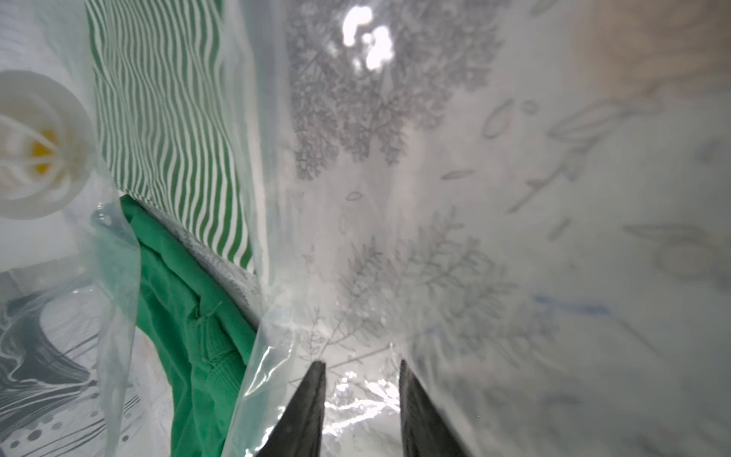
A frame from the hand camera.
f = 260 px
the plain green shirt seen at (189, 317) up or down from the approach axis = down
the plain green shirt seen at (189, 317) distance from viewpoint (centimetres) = 19.0
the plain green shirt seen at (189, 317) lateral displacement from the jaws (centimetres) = left by 12.9
